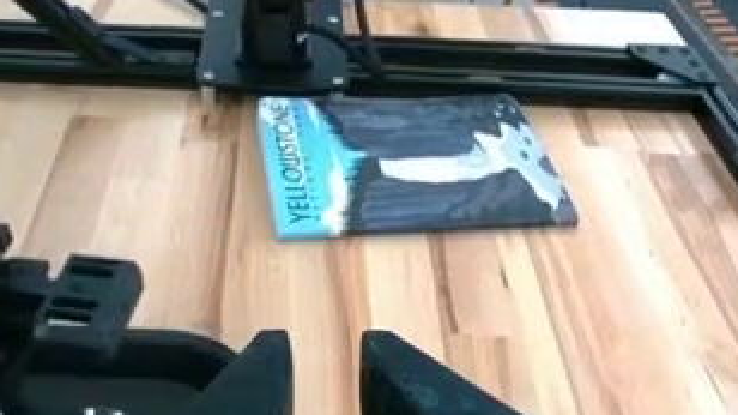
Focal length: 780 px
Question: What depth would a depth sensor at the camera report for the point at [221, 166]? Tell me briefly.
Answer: Around 58.7cm.

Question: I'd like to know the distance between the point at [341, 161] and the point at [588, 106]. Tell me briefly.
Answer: They're about 24.6cm apart.

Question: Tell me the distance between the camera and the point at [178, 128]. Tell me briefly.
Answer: The camera is 61.8cm from the point at [178, 128].

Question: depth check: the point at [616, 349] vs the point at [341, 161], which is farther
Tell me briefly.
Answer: The point at [341, 161] is deeper.

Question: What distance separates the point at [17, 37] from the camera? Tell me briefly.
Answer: It's about 66.9cm away.

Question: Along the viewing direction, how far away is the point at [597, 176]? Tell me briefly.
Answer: Somewhere near 63.7cm.

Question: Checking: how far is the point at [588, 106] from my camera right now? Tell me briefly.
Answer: Approximately 71.4cm.

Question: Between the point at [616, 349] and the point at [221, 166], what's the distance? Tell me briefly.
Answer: The distance is about 30.2cm.

